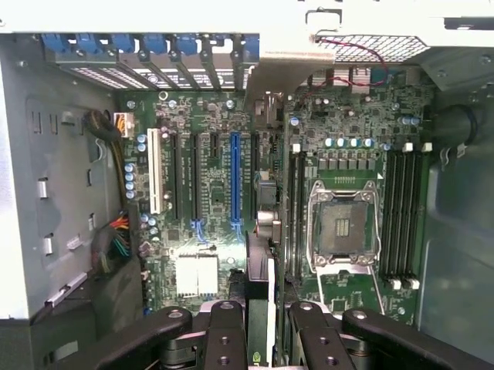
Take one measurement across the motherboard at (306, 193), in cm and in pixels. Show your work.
Real size ≈ 31.7 cm
Opposite edges: (126, 184), (424, 199)
Size in pixels = √((424 - 126)² + (199 - 184)²) = 298 px
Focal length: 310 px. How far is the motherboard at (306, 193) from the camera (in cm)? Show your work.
Depth = focal length × real size / size in pixels = 310 × 31.7 / 298 = 33.0 cm
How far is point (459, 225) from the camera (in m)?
0.279
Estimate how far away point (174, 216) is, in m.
0.317
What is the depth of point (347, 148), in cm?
31.7
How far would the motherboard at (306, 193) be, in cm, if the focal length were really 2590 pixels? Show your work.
Depth = focal length × real size / size in pixels = 2590 × 31.7 / 298 = 275.5 cm
